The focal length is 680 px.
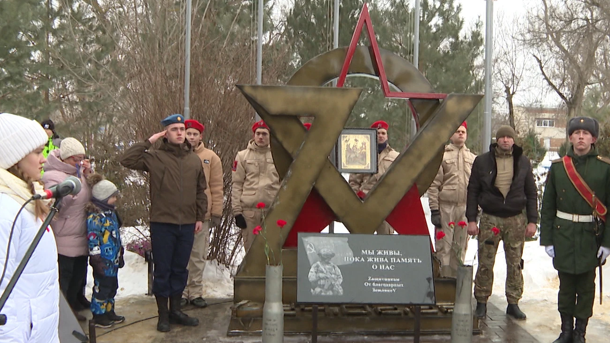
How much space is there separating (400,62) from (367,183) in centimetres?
180

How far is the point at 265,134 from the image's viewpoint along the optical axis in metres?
7.47

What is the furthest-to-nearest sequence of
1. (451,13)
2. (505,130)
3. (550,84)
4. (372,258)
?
(550,84) > (451,13) > (505,130) > (372,258)

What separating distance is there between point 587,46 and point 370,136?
2159 cm

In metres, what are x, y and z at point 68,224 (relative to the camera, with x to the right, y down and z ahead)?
(-2.05, 0.47, 6.12)

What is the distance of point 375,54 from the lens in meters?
6.66

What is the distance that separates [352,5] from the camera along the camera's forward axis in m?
17.1

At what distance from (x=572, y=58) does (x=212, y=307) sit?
21.0 m

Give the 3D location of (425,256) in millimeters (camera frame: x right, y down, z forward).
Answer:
(1009, 709, 5637)

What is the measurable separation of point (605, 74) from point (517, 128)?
13.8 feet

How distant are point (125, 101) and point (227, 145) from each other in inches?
110

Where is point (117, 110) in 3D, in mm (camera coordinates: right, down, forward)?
(-3640, -1191, 13680)

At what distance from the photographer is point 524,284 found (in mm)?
8130

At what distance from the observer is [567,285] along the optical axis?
229 inches

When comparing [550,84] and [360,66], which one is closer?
[360,66]

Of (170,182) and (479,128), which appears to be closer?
(170,182)

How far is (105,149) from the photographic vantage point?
9597mm

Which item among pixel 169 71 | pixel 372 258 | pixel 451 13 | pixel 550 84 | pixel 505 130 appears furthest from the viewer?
pixel 550 84

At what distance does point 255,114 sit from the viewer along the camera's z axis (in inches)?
368

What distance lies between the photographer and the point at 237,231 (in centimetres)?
889

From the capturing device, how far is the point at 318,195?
21.4 feet

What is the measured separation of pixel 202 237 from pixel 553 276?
448 centimetres

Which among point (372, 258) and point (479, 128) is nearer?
point (372, 258)
